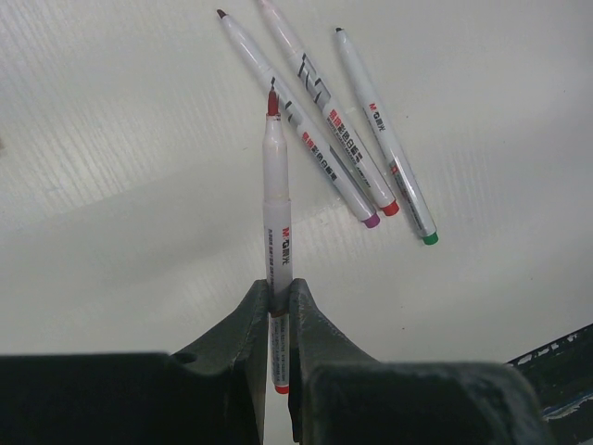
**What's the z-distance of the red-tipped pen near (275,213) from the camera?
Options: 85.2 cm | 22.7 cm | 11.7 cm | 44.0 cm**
11.7 cm

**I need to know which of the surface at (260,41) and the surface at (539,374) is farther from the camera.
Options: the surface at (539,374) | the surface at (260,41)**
the surface at (539,374)

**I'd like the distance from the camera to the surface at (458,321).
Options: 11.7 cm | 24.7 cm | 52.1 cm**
24.7 cm

